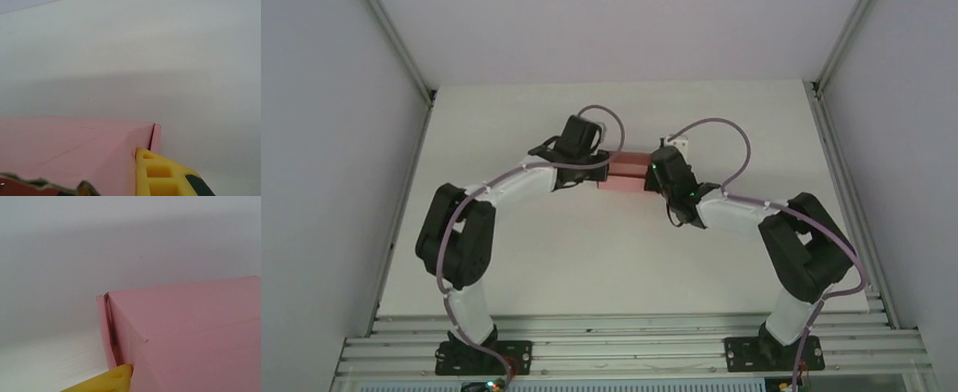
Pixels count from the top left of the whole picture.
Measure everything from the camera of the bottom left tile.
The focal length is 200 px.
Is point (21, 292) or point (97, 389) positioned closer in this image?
point (97, 389)

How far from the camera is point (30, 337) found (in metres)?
0.163

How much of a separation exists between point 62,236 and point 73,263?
2.9cm

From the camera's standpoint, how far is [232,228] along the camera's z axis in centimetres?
23.6

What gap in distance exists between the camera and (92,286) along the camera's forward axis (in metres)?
0.184

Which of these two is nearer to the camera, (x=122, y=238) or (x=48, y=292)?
(x=48, y=292)

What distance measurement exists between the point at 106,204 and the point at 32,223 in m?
0.073

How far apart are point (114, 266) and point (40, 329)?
86mm

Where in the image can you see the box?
(207, 347)

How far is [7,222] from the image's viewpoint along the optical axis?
0.587 ft

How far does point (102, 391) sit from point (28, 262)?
0.482 feet

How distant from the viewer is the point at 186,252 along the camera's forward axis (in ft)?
0.704

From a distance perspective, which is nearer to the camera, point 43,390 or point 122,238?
point 43,390

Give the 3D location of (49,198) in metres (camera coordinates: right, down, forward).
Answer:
(-0.078, -0.092, 0.193)

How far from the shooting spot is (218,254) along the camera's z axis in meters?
0.223

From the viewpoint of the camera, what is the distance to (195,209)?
0.752 feet

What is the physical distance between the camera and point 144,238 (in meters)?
0.207

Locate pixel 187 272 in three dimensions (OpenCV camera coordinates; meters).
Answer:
(0.059, -0.023, 0.210)
